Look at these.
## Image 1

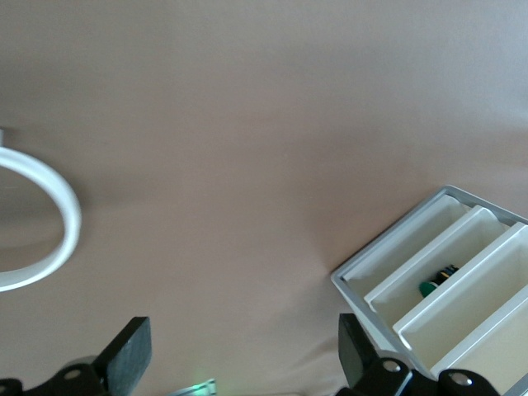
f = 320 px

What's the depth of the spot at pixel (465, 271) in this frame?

45.8 cm

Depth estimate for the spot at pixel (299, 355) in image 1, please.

67.6 cm

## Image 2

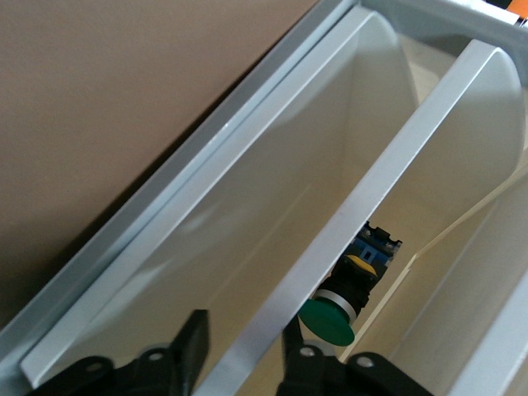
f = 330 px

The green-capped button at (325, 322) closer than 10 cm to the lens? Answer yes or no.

No

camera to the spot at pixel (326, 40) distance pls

17.4 cm

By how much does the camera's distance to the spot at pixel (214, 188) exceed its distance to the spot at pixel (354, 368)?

5.9 cm

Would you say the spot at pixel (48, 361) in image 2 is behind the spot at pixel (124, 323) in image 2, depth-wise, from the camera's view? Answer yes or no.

No

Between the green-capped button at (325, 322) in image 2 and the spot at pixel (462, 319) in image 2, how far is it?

7.5 cm

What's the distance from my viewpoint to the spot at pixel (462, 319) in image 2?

13.8 cm

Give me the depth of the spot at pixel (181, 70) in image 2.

13.6 cm

